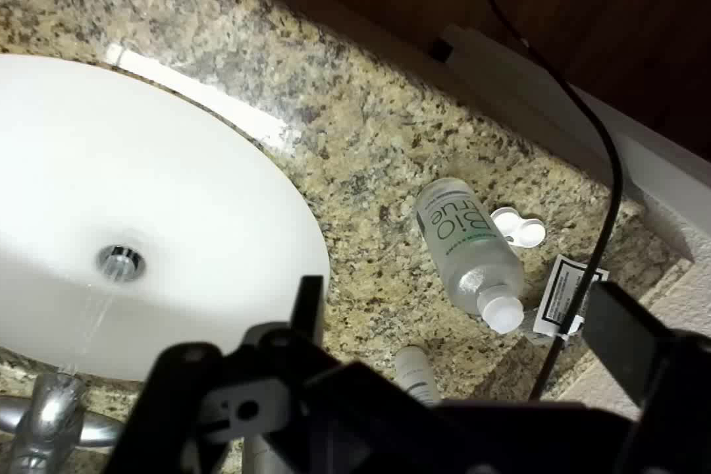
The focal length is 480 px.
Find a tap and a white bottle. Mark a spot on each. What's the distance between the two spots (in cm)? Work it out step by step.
Tap: pixel (52, 425), depth: about 44.3 cm
White bottle: pixel (479, 265), depth: about 33.9 cm
Difference in the image plane: about 39.8 cm
Depth difference = 44.3 - 33.9 = 10.4 cm
Straight-line distance = sqrt(difference in the image plane^2 + depth difference^2) = sqrt(39.8^2 + 10.4^2) = 41.1 cm
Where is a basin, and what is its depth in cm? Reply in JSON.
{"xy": [96, 165], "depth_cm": 40.4}
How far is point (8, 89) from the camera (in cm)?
36.6
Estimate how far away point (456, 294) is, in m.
0.349
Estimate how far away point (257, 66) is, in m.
0.370
